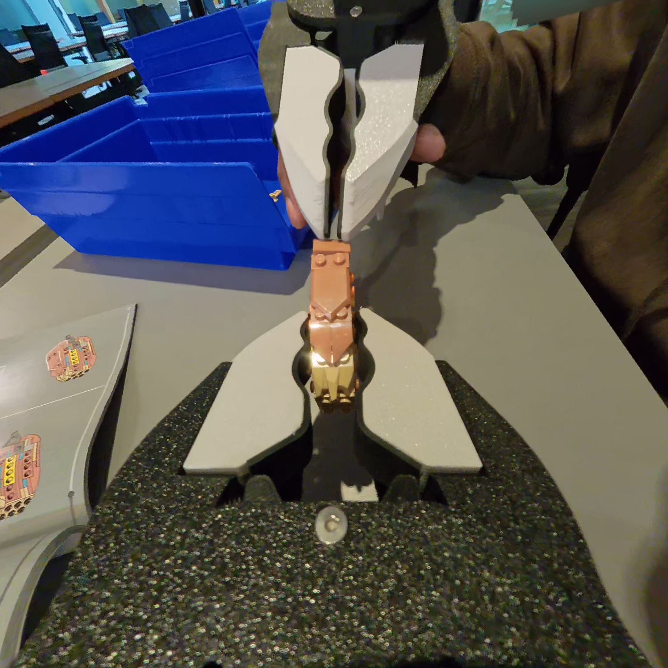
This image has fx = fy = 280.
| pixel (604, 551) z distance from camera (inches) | 5 |
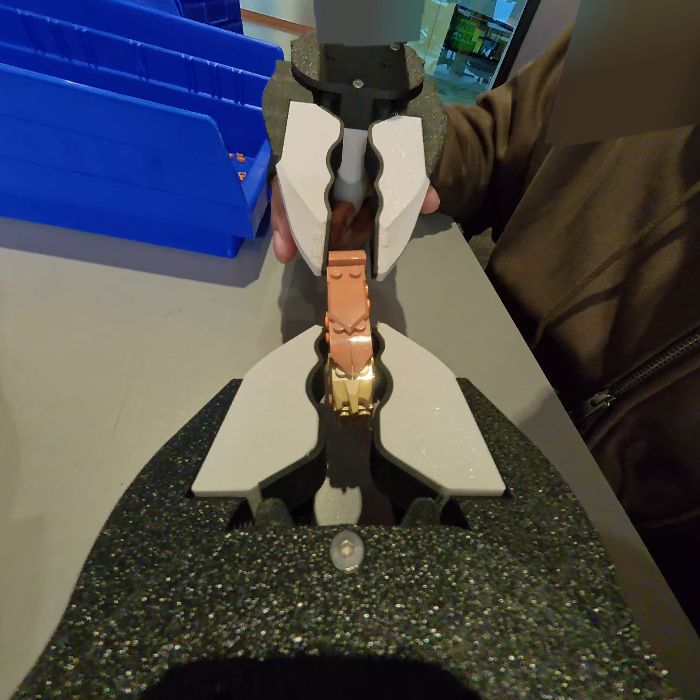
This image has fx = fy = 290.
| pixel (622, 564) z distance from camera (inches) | 6 |
